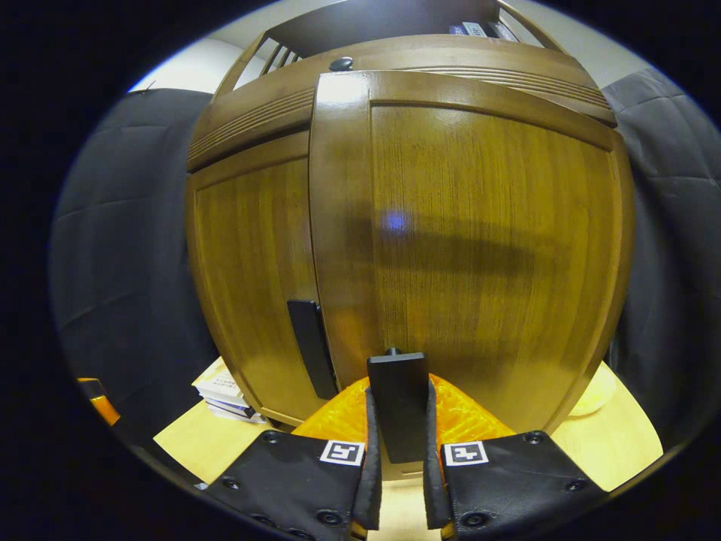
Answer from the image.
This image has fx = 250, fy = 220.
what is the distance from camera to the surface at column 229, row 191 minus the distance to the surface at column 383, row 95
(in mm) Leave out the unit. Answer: 111
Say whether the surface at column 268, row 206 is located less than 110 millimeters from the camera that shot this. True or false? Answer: False
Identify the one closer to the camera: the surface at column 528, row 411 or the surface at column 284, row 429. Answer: surface at column 528, row 411
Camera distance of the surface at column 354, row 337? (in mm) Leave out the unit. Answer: 185
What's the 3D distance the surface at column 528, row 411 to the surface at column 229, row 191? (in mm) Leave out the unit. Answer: 471
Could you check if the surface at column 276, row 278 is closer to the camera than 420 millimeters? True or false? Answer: True
